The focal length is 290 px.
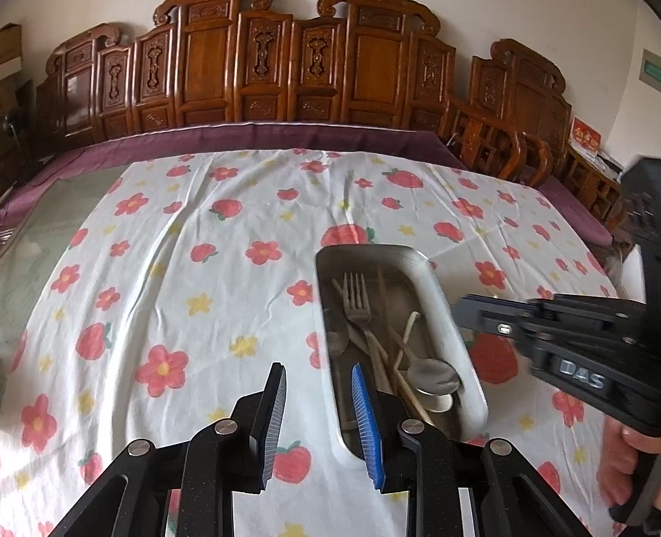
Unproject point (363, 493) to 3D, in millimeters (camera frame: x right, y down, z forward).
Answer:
(28, 176, 180)

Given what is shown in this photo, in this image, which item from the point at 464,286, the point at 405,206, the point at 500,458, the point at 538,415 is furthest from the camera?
the point at 405,206

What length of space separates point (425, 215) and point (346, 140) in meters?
0.621

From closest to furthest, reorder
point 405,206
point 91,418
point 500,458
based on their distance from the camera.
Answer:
point 500,458 → point 91,418 → point 405,206

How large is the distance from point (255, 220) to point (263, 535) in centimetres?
37.6

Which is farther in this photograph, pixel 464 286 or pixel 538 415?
pixel 464 286

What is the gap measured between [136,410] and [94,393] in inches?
2.23

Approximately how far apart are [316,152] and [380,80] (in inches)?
29.24

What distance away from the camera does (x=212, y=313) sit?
0.942 feet

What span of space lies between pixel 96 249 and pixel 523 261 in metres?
0.683

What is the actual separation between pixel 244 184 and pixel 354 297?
0.297m

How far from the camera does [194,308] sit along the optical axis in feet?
0.946

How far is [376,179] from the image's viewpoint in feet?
1.747

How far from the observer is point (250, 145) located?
86.8 cm

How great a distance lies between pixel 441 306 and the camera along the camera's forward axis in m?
0.269

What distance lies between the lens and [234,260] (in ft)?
1.130

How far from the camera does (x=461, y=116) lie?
99.1 cm

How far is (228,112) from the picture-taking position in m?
1.053

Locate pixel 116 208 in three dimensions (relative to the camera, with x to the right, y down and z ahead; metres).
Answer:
(-0.374, -0.118, 0.411)

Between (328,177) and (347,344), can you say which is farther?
(328,177)

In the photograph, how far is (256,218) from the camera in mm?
409

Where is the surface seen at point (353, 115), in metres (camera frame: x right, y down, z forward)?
(0.098, -0.648, 1.115)

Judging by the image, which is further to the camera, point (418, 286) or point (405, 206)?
point (405, 206)
